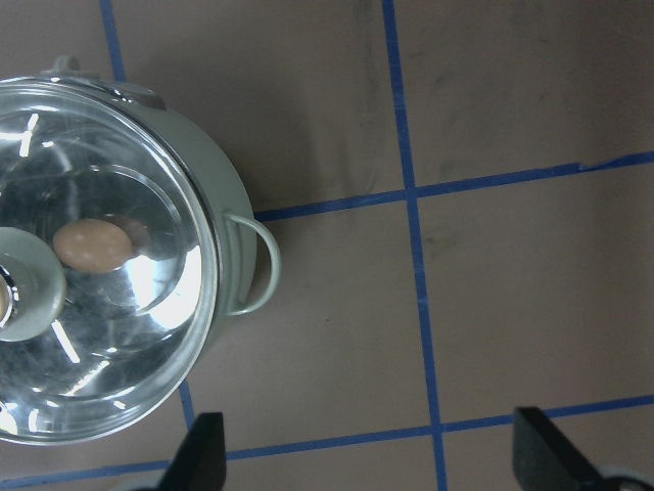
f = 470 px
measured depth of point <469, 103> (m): 0.417
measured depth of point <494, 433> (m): 0.470
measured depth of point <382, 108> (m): 0.419
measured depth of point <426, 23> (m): 0.407
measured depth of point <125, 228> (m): 0.390
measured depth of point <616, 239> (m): 0.435
